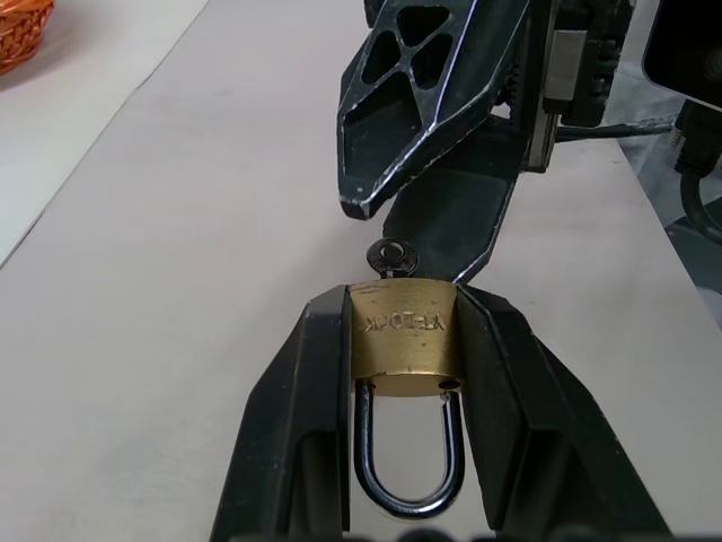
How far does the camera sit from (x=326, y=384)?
0.065 metres

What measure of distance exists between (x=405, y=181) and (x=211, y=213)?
0.650 feet

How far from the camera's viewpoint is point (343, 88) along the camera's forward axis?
0.279ft

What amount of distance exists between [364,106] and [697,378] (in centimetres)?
20.4

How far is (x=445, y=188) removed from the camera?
0.108m

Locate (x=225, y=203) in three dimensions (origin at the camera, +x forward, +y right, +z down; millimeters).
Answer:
(260, -79, -41)

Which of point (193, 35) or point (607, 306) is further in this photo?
point (193, 35)

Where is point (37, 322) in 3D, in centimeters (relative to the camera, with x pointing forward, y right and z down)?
(20.4, -15.0, 2.3)

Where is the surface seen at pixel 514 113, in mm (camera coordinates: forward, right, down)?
(117, 41, -42)

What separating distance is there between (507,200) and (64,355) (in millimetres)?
194

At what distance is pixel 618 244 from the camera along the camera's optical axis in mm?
249

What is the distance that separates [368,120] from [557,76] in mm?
56

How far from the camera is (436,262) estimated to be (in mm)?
103

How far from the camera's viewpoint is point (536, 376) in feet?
0.214

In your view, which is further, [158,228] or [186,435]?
[158,228]

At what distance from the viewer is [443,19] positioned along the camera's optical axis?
81 mm

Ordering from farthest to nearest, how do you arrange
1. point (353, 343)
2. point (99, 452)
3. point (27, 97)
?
1. point (27, 97)
2. point (99, 452)
3. point (353, 343)

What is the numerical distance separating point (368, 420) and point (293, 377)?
0.89 inches

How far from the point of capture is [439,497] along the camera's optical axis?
76 mm

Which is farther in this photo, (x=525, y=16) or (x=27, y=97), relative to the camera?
(x=27, y=97)

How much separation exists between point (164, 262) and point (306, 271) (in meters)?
0.074

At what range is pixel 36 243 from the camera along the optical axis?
23.6cm

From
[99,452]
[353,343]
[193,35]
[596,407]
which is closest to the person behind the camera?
[596,407]
